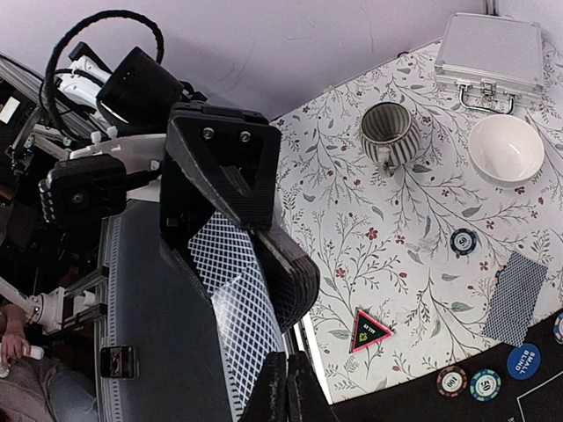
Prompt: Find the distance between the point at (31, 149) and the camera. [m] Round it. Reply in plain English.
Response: The distance between the lens and the point at (31, 149) is 2.57 metres.

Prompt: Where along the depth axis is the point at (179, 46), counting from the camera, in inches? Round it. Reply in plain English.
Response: Relative to the camera, the point at (179, 46) sits at a depth of 21 inches.

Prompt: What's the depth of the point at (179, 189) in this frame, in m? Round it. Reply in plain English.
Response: Looking through the camera, the point at (179, 189) is about 0.18 metres away.

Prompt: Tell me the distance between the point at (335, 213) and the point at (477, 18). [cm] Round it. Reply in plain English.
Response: Between the point at (335, 213) and the point at (477, 18), the distance is 52 centimetres.

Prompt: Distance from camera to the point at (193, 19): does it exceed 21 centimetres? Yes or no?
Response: yes

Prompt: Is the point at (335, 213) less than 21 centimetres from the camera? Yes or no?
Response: no

